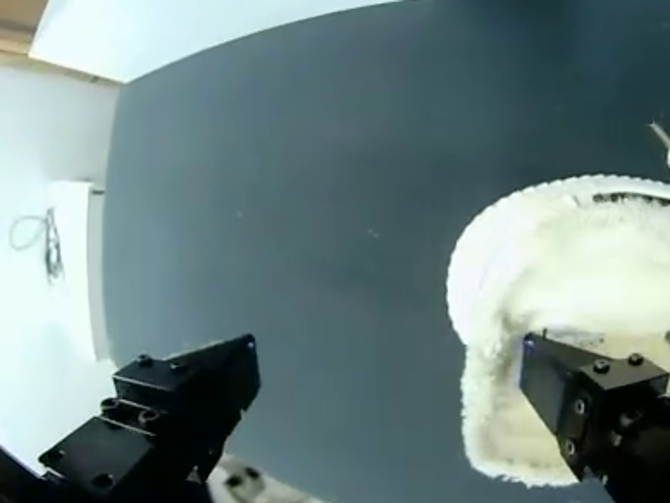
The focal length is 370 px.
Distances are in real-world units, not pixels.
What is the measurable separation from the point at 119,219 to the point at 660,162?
1.543ft

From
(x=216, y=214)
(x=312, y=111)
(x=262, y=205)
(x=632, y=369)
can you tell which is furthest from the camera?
(x=216, y=214)

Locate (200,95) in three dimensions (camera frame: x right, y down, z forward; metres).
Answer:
(-0.120, -0.129, 0.278)

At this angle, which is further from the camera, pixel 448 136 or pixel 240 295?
pixel 240 295

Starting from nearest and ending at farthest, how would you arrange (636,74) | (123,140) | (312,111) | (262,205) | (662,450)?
(662,450) < (636,74) < (312,111) < (262,205) < (123,140)

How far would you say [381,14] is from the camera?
192 millimetres

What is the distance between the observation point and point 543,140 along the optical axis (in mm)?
152

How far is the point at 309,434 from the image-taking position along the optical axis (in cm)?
24.0

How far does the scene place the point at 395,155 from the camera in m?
0.193

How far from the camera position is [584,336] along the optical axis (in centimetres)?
9.9

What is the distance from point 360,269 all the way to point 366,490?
16.2 cm

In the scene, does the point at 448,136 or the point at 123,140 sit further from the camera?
the point at 123,140

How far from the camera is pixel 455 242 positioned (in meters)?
0.180

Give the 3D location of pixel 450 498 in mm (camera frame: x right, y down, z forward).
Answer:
(67, 164, 189)

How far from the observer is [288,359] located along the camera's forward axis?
242mm

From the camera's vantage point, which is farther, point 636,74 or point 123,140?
point 123,140

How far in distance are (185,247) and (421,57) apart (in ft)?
0.767

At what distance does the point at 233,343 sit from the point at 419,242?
0.116 metres

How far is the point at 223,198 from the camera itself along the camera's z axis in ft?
0.868

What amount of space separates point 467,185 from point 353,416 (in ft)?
0.519

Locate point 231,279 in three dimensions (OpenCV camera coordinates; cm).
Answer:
(-7.7, 2.2, 26.4)

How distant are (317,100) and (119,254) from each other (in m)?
0.296

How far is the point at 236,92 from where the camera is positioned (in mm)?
255
